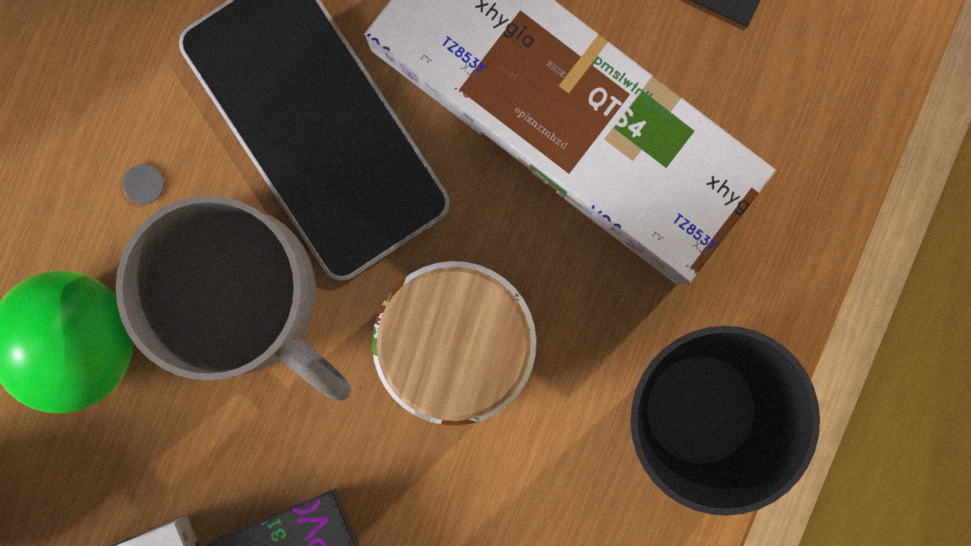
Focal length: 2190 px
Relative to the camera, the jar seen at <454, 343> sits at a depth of 908 millimetres.
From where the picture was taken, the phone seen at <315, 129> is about 1047 millimetres away.
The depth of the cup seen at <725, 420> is 1048 millimetres.
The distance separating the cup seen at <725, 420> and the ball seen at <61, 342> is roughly 315 millimetres.
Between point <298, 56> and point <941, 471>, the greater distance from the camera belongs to point <941, 471>.
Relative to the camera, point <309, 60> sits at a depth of 1048 millimetres.
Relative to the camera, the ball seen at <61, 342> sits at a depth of 987 millimetres.
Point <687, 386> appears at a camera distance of 1049 millimetres.
